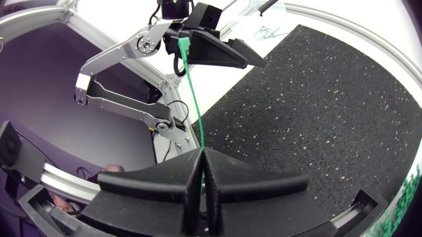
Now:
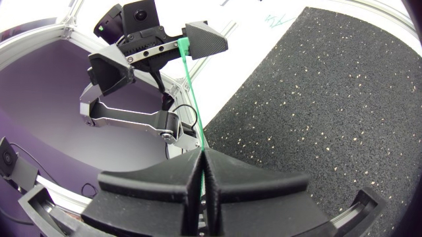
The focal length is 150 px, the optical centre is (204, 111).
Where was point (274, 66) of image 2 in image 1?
[263, 74]
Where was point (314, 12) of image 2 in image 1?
[305, 30]
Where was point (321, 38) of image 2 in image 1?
[308, 55]
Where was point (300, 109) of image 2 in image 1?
[283, 114]
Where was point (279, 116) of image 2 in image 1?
[264, 118]
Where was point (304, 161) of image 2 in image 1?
[284, 157]
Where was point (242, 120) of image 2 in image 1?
[230, 119]
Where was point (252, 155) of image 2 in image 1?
[238, 149]
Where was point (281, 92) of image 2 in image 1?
[268, 98]
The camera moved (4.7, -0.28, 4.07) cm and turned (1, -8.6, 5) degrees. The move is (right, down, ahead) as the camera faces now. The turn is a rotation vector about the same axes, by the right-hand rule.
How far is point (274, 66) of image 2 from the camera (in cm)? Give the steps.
Match in image 1: (263, 74)
Lens distortion: too large to triangulate
Estimated depth ≈ 37.7 cm
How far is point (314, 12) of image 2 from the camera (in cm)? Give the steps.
Match in image 1: (305, 30)
Lens distortion: too large to triangulate
Estimated depth ≈ 30.3 cm
